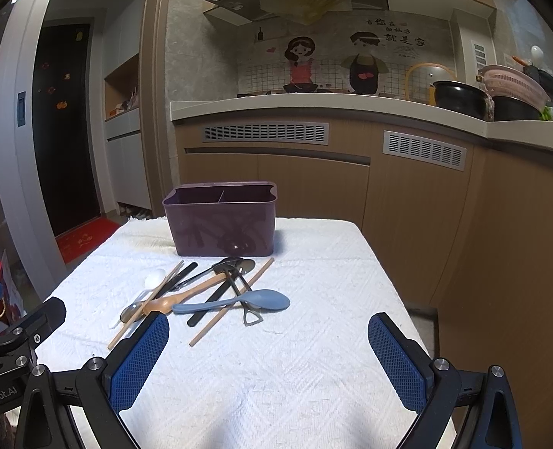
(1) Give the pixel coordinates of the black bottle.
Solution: Black bottle not found
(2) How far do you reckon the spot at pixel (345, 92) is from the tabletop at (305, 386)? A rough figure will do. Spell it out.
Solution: One hundred forty-two centimetres
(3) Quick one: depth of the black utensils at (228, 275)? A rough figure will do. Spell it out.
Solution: Thirty-five centimetres
